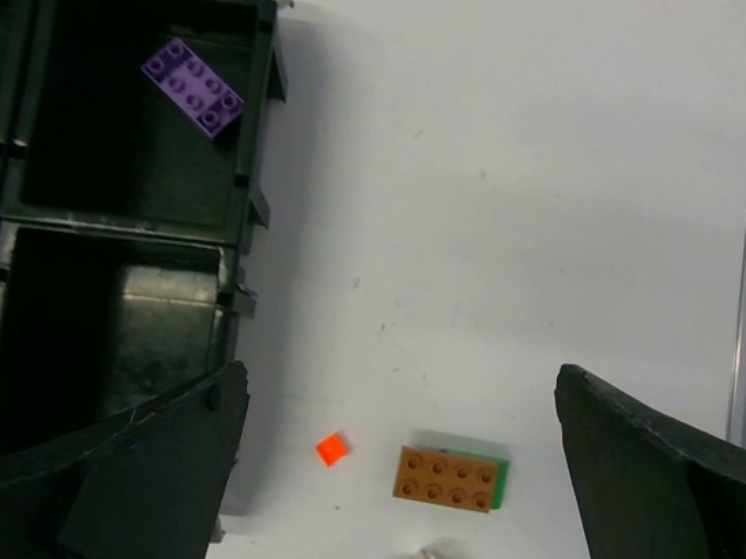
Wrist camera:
So how long's the purple lego seen at [205, 97] (mm)? Roughly is fine. 62 millimeters.
I'm curious how wide the purple lego seen at [205, 97] is. Give it in mm. Roughly is fine. 31 millimeters.
